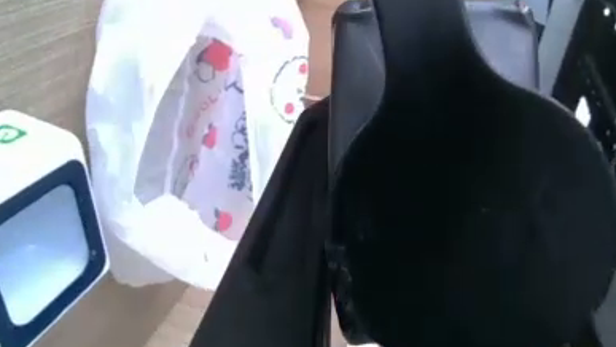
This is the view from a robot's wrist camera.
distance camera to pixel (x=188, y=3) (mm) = 385
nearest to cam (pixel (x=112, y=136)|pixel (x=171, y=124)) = pixel (x=112, y=136)
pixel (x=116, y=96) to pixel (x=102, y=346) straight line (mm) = 286
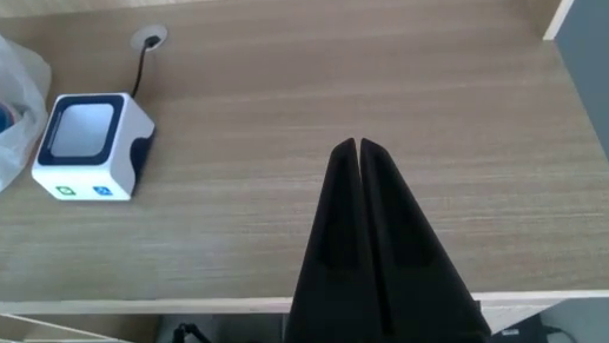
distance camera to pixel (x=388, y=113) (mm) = 482
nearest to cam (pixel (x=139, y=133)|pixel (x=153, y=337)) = pixel (x=139, y=133)
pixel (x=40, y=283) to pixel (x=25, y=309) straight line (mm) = 37
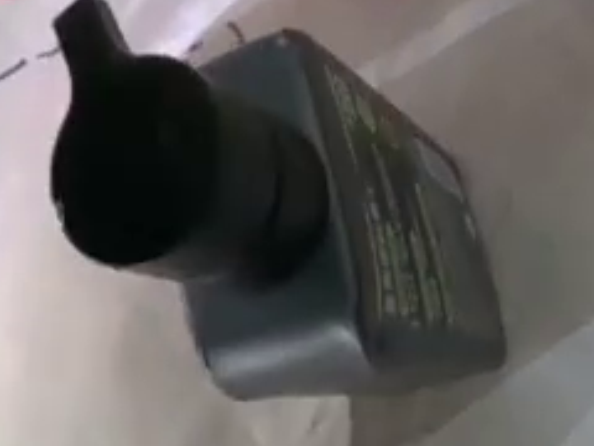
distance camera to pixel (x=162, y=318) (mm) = 248
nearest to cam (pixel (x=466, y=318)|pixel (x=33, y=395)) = pixel (x=466, y=318)
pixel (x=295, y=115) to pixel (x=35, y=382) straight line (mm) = 133
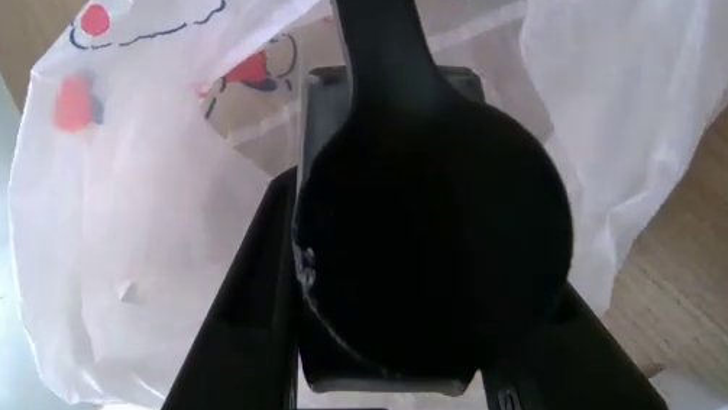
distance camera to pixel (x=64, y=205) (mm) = 202
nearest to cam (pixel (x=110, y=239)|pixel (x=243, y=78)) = pixel (x=110, y=239)
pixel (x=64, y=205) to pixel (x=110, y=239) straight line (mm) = 27
